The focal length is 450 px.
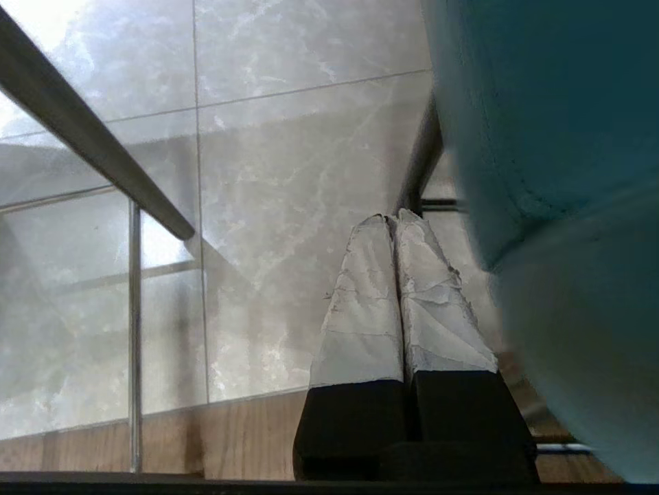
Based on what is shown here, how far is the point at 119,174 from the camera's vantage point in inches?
23.17

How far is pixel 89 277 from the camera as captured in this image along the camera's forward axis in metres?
0.797

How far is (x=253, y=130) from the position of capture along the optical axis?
0.910 meters

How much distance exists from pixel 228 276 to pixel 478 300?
1.405 ft

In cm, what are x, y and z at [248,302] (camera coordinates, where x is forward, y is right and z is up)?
(76.3, -13.6, -9.2)

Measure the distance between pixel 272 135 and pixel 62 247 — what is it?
440 mm

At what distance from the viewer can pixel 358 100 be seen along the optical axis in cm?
92.4

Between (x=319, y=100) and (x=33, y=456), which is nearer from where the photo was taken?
(x=33, y=456)

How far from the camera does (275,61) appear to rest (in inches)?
38.74

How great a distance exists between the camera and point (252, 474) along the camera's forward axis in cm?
66.0

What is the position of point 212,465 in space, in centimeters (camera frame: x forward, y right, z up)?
(66.4, -17.4, -32.3)

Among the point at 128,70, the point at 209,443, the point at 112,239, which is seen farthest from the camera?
the point at 128,70

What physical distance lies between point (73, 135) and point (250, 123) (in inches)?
17.81

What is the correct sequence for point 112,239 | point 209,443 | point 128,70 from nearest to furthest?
1. point 209,443
2. point 112,239
3. point 128,70

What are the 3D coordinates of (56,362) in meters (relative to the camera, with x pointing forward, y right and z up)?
(0.738, -0.444, -0.187)

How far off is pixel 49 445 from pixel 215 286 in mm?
341

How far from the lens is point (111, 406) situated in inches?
27.74

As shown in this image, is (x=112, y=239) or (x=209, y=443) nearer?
(x=209, y=443)

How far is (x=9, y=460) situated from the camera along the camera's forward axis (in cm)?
68.3

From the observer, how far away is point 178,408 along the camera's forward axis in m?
0.699

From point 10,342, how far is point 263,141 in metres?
0.560

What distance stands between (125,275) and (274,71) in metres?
0.522
